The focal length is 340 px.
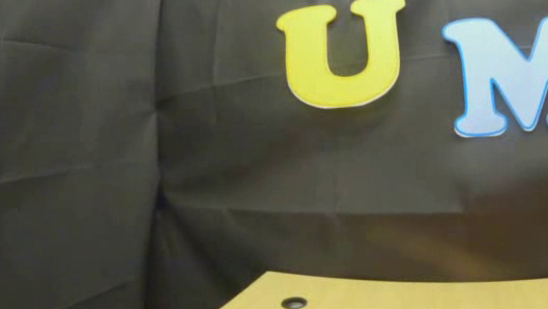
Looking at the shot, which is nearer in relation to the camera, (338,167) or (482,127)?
(482,127)

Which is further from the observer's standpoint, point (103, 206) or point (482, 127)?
point (103, 206)

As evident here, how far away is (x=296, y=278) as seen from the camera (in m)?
0.812

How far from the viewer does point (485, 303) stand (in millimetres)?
512

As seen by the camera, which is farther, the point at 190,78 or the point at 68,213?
the point at 190,78

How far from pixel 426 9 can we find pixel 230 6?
62.0 centimetres

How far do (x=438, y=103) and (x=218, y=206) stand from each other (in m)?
0.693

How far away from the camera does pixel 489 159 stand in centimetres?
62.1

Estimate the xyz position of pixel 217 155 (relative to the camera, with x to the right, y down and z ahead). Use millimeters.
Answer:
(-172, 0, 984)

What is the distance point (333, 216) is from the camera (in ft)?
2.639

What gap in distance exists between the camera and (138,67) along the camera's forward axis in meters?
1.091

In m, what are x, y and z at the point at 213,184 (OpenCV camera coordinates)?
(-0.184, 0.099, 0.988)

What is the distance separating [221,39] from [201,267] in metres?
0.830

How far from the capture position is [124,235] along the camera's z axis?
3.115ft

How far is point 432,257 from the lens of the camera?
0.677 m

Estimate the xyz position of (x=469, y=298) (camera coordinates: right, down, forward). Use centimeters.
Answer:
(40.6, 34.8, 55.2)

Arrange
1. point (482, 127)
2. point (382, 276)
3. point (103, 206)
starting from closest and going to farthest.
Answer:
point (482, 127) → point (382, 276) → point (103, 206)

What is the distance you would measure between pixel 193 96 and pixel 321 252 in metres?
0.668

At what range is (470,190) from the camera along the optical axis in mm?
638

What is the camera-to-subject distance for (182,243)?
1.049m

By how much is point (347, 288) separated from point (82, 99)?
0.963 metres

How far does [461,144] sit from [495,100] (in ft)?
0.477

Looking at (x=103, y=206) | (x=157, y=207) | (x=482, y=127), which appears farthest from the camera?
(x=157, y=207)
